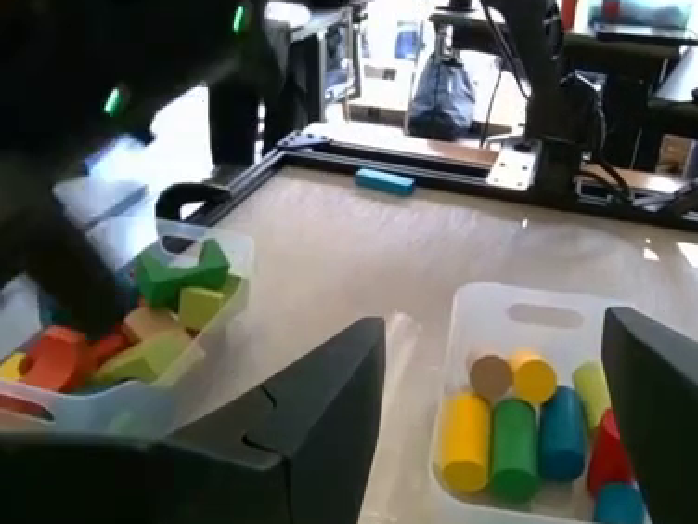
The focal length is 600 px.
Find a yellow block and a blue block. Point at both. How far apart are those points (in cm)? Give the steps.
Yellow block: pixel (463, 445), depth ≈ 37.7 cm
Blue block: pixel (388, 183), depth ≈ 75.8 cm
Difference in the image plane ≈ 20.7 cm
Depth difference = 75.8 − 37.7 = 38.1 cm
Straight-line distance = √(difference in the image plane² + depth difference²) = √(20.7² + 38.1²) = 43.4 cm
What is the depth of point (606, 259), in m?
0.66
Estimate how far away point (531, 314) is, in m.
0.45
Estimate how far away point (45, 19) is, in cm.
18.3
